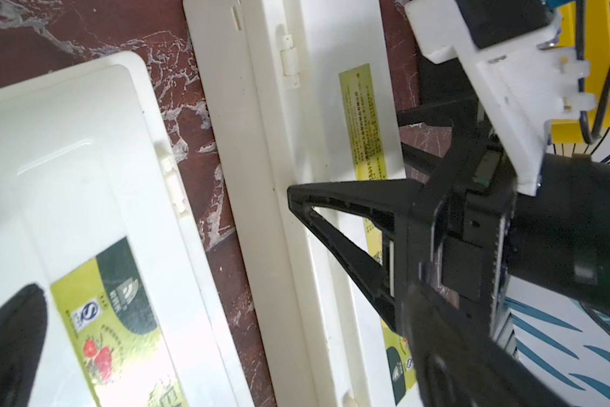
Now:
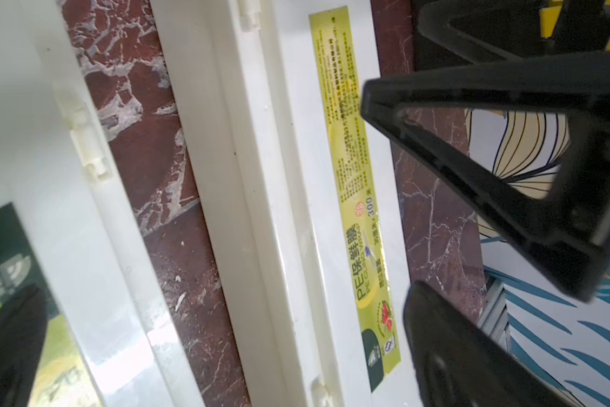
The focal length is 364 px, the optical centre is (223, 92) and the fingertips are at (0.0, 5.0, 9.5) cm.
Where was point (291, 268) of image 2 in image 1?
[325, 293]
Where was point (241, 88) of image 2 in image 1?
[283, 136]
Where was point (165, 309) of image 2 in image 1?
[226, 325]
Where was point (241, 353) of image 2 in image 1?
[272, 372]
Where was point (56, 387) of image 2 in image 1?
[154, 388]
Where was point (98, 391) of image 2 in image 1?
[183, 393]
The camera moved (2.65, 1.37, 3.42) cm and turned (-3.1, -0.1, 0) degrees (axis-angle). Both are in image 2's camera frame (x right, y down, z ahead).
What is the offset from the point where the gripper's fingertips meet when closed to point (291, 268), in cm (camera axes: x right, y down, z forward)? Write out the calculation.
In image 1: (325, 293)
Lens distortion: small
With the camera's turn undone = (325, 293) rotated by (3.1, 0.1, 0) degrees = (323, 268)
Parallax in x = 323 - 291 = 32 px
Pixels from centre = 323 - 223 = 100 px
Depth = (focal length × move right - pixels from centre × move ahead) / parallax = (364 × 2.65 - 100 × 3.42) / 32 = (964.6 - 342) / 32 = 622.6 / 32 = 19.5 cm
Right of the camera ≈ 3.7 cm
Down from the camera ≈ 8.9 cm
Offset = (right, down, depth) - fingertips = (3.7, 8.9, 19.5) - (0.0, 5.0, 9.5) = (3.7, 3.9, 10.0) cm
Would closing now pinch that exact spot? no
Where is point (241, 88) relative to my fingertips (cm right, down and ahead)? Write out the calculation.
In image 1: (283, 136)
Lens distortion: small
With the camera's turn undone = (283, 136) rotated by (3.1, 0.1, 0) degrees = (283, 116)
Parallax in x = 283 - 241 = 42 px
Pixels from centre = 283 - 223 = 60 px
Depth = (focal length × move right - pixels from centre × move ahead) / parallax = (364 × 2.65 - 60 × 3.42) / 42 = (964.6 - 205.2) / 42 = 759.4 / 42 = 18.1 cm
Right of the camera = (x - centre x) × depth / focal length = (241 - 223) × 18.1 / 364 = 0.9 cm
Down from the camera = (y - centre y) × depth / focal length = (88 - 92) × 18.1 / 364 = -0.2 cm
Offset = (right, down, depth) - fingertips = (0.9, -0.2, 18.1) - (0.0, 5.0, 9.5) = (0.9, -5.2, 8.6) cm
Would closing now pinch that exact spot? no
